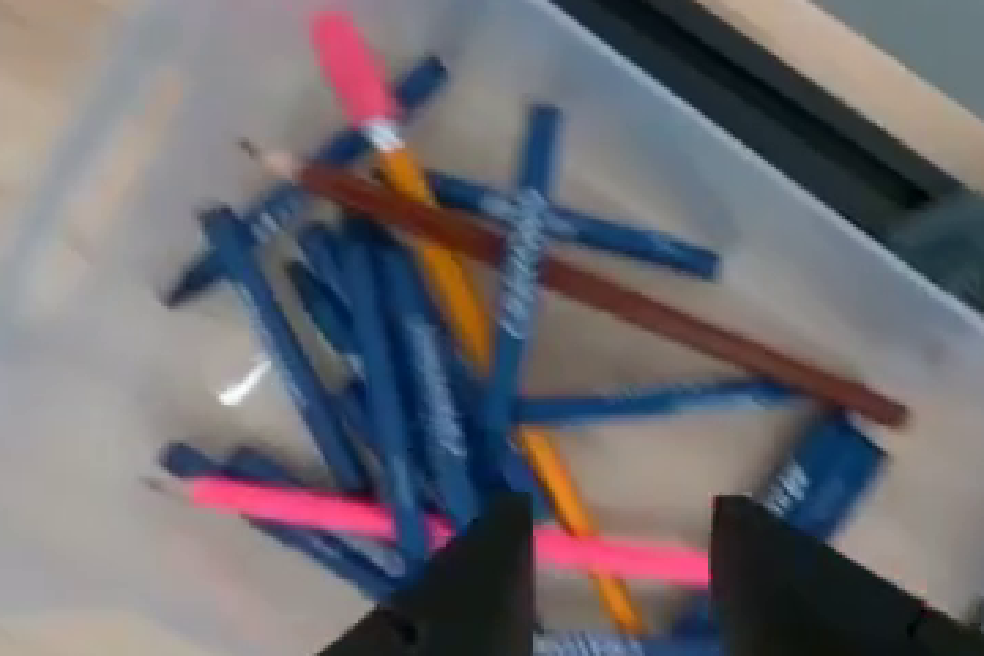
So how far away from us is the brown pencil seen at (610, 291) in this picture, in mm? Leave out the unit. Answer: 219
